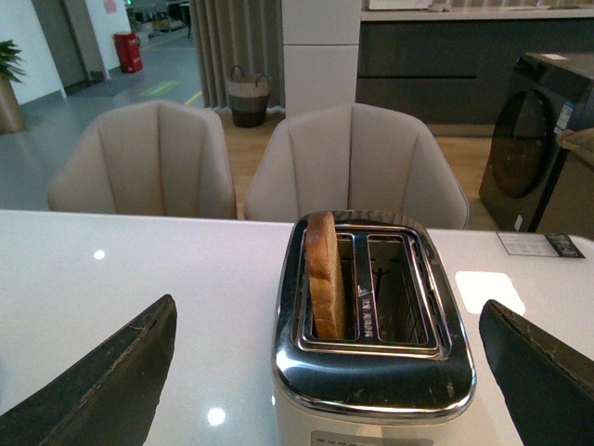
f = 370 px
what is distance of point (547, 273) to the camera 637 mm
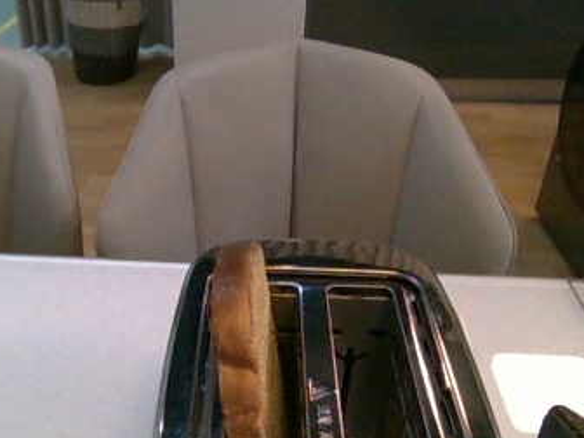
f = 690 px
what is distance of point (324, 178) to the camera 909 mm
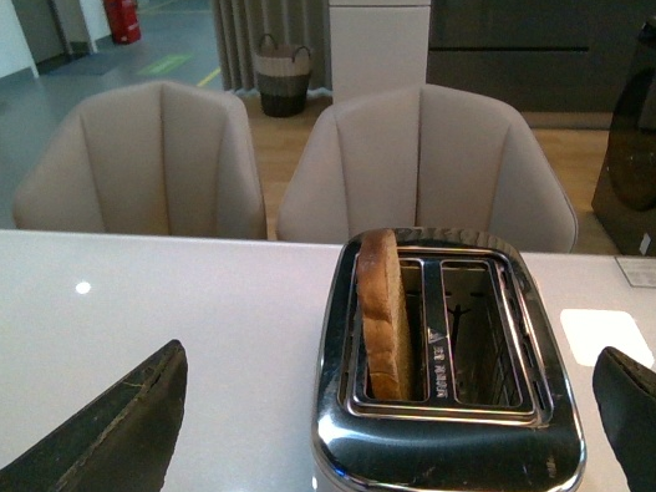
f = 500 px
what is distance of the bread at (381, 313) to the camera 302 mm
